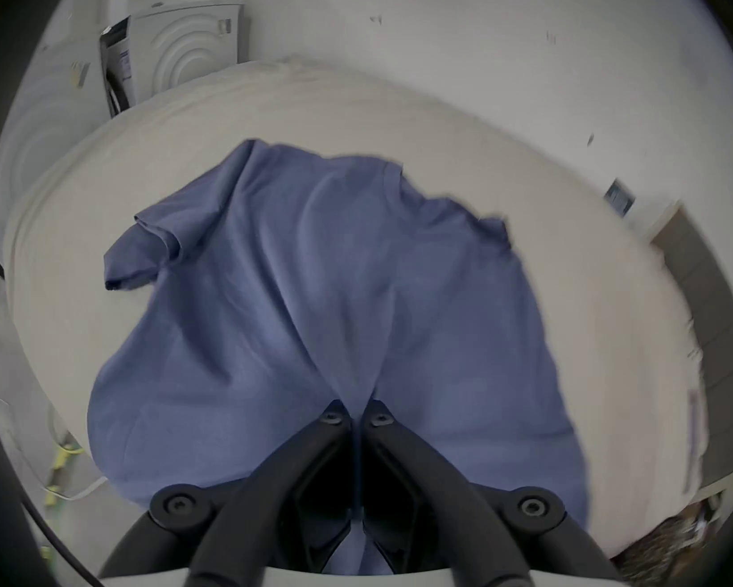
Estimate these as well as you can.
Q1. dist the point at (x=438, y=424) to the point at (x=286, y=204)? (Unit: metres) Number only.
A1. 0.205

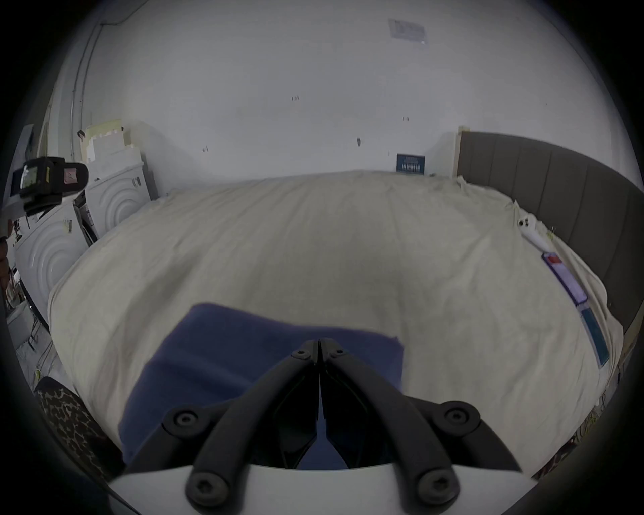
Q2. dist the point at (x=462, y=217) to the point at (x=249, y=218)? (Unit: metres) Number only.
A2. 0.548

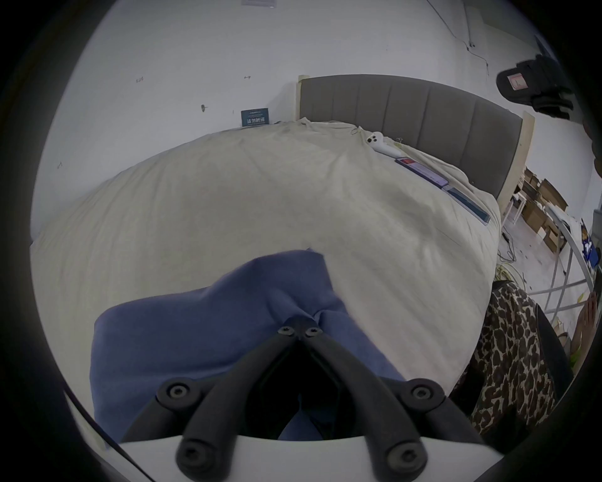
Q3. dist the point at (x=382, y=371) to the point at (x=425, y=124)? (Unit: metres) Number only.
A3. 0.676

